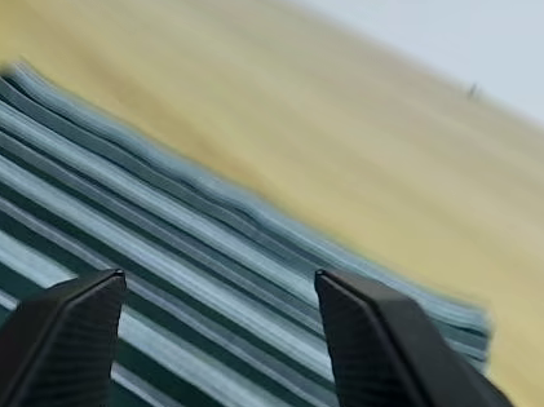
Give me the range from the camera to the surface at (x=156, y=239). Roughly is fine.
About 0.20 m from the camera.
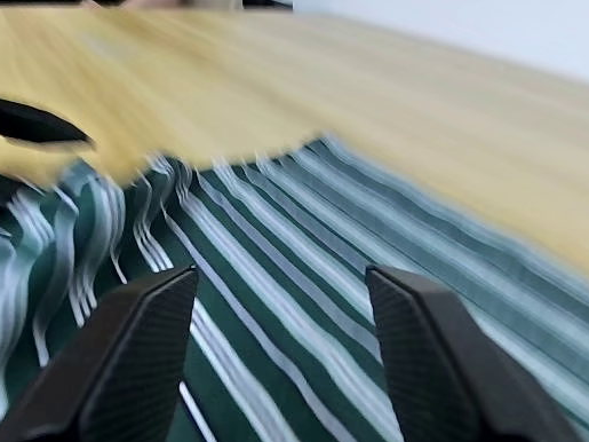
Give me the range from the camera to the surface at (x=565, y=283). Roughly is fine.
About 0.19 m from the camera.
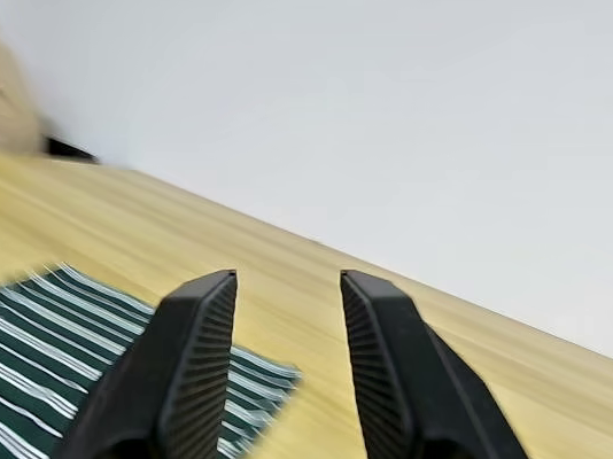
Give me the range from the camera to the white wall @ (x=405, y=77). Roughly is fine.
About 0.60 m from the camera.
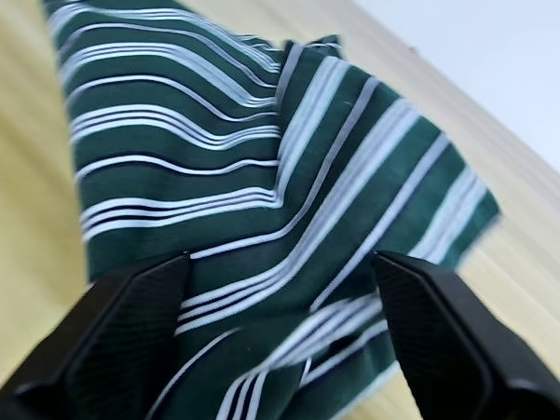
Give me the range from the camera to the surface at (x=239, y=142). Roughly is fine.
About 0.14 m from the camera.
